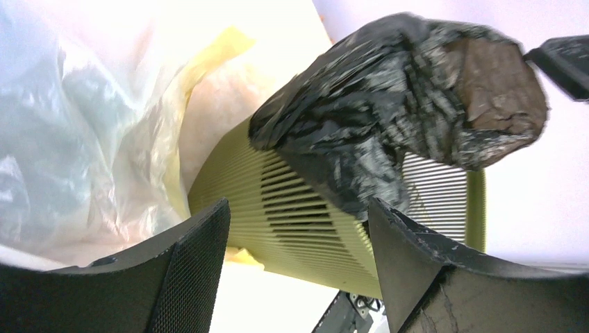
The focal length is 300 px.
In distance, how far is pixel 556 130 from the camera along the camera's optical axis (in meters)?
0.605

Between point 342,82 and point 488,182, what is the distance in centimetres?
70.8

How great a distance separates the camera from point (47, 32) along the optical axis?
0.486 ft

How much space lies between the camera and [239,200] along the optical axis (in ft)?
1.008

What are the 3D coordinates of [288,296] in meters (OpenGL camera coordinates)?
(-0.018, -0.218, -0.501)

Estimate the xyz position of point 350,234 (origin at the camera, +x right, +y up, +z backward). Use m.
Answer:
(0.033, -0.044, -0.194)

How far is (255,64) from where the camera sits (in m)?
0.549

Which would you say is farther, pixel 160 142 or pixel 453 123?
pixel 160 142

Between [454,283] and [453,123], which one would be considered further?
[453,123]

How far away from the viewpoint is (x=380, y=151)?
0.187 metres

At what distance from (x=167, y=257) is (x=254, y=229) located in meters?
0.221

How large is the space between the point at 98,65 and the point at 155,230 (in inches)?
4.73

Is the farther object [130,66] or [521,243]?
[521,243]

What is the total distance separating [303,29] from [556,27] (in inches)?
18.70

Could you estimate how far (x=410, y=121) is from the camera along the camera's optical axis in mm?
201

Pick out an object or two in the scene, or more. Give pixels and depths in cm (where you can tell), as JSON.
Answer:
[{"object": "clear bag", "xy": [84, 139]}, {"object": "black bag", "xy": [389, 118], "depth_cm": 19.2}, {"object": "bin wall", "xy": [278, 201], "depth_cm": 25.1}]

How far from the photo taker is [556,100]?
0.581 metres

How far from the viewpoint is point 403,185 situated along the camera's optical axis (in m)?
0.194
